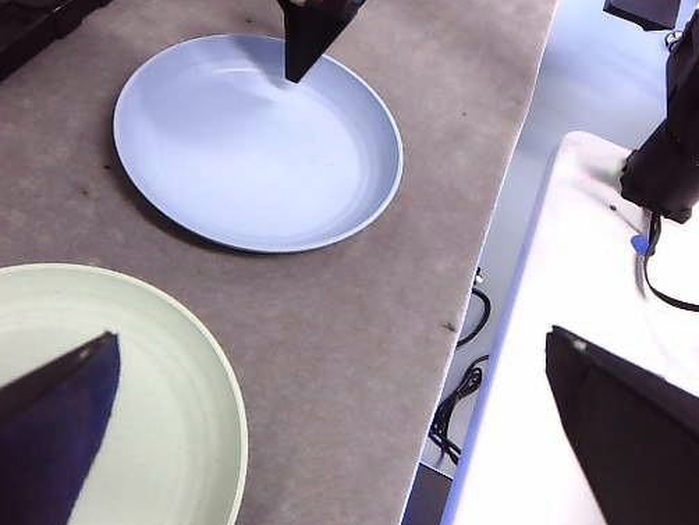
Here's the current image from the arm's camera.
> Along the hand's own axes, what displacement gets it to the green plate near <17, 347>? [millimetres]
left: 169 mm / down: 109 mm / forward: 188 mm
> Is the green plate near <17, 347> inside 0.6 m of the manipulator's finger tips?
yes
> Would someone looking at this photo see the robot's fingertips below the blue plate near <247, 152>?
yes
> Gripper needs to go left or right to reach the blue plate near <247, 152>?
left
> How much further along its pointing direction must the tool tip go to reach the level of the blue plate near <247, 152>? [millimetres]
around 338 mm
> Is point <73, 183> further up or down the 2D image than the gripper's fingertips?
up
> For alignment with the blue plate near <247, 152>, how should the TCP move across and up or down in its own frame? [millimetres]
left: 63 mm / down: 41 mm
